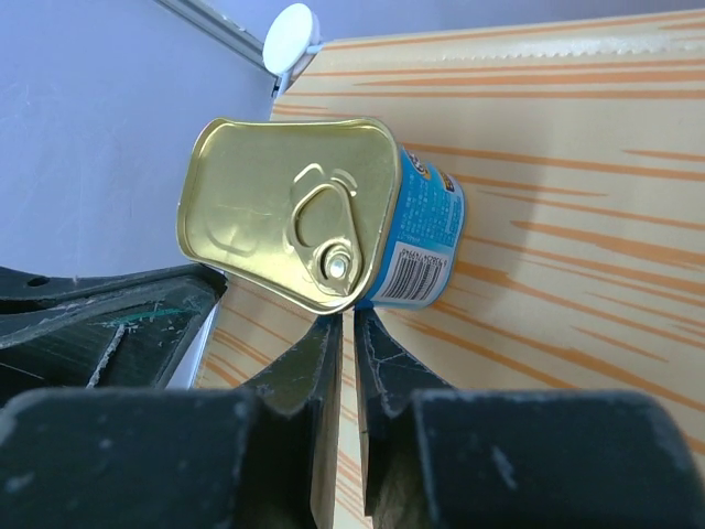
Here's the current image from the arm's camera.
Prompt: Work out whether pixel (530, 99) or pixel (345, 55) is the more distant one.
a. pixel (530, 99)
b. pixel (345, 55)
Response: b

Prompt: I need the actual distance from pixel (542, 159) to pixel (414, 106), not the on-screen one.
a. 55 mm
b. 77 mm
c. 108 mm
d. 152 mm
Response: a

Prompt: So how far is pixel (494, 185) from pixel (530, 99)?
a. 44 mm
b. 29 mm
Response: b

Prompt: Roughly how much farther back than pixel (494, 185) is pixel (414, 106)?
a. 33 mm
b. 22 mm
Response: b

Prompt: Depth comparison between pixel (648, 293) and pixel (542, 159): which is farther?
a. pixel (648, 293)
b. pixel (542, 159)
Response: b

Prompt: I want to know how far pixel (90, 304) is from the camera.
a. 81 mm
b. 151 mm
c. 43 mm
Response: b

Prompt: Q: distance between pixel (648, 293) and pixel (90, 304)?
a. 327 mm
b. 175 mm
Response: b

